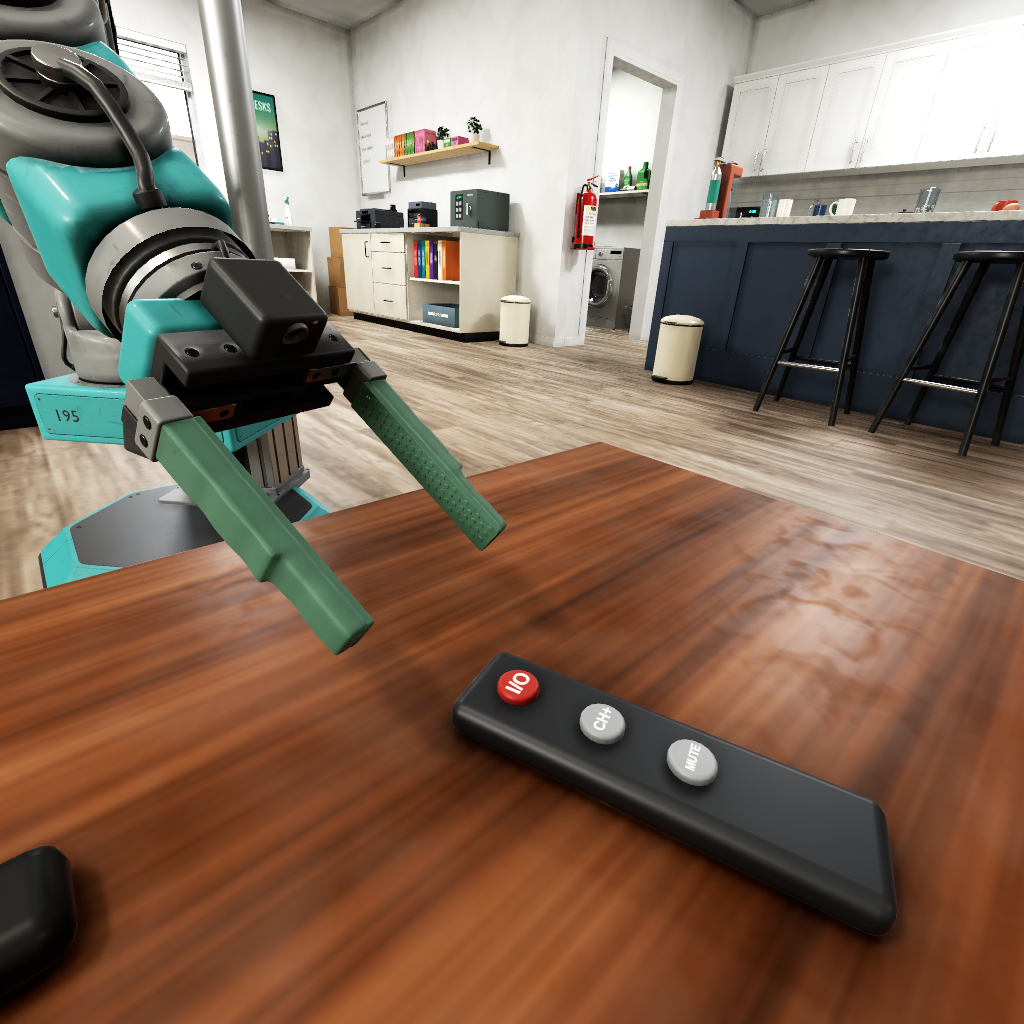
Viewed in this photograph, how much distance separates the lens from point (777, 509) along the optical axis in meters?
0.455

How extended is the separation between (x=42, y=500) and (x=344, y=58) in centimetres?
629.1

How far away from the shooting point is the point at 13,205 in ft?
0.723

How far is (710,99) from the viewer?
15.295 feet

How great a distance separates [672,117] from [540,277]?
1.784 m

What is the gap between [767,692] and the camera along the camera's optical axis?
0.252 m

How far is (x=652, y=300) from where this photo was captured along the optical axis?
510.7 cm

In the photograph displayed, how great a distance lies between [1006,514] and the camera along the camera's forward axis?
1.564m

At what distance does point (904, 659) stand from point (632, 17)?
513.7cm

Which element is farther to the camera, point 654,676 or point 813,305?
point 813,305

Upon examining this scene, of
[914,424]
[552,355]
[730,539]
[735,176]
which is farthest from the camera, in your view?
[552,355]

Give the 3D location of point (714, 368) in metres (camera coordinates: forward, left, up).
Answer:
(3.243, -1.262, 0.894)

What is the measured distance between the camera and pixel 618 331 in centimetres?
586.5

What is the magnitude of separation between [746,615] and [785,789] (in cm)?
13.5

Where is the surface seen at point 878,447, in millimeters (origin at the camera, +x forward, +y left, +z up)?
(2148, -1512, 266)

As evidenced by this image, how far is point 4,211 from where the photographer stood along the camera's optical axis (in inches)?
9.59

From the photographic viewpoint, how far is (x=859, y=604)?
12.83 inches

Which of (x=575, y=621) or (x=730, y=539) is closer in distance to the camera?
(x=575, y=621)

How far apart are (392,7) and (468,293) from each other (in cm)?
305.8

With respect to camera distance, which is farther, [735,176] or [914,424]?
[735,176]

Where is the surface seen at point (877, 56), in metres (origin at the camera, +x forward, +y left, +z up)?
(3.914, -2.749, 3.425)

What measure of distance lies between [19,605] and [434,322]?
4725 mm

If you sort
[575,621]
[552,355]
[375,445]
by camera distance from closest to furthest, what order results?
[575,621]
[375,445]
[552,355]
